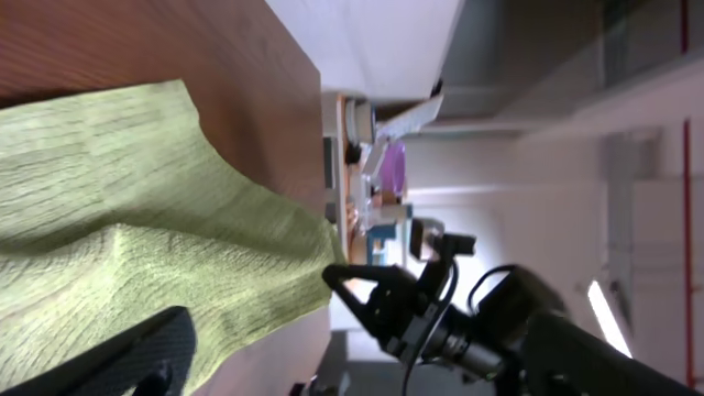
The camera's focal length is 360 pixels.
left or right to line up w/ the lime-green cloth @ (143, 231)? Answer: left
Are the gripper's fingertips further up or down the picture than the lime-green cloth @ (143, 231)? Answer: down
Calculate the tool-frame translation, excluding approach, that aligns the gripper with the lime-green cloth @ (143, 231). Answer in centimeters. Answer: left: 16.7; down: 7.5
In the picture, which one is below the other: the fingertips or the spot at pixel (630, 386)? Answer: the spot at pixel (630, 386)
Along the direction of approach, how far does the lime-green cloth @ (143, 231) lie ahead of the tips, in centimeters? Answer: 16.9
